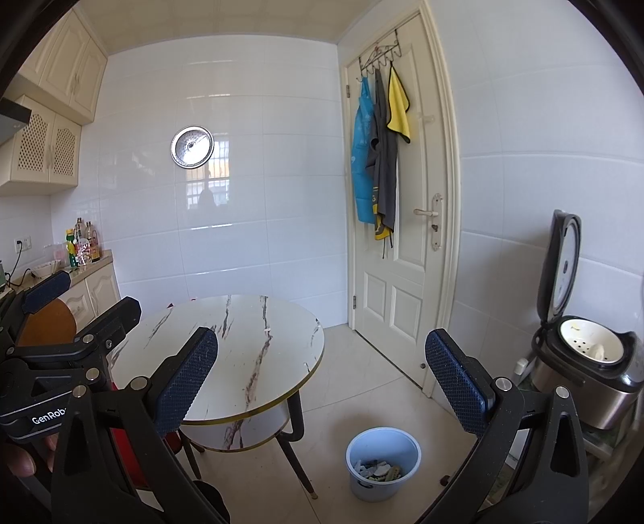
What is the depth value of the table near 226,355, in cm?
44.5 centimeters
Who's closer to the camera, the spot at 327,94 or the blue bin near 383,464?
The blue bin near 383,464
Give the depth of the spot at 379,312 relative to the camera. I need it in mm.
1391 millimeters
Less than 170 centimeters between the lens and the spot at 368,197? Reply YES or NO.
YES
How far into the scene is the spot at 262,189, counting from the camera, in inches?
53.9 inches
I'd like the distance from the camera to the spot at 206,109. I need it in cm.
112.5 centimeters
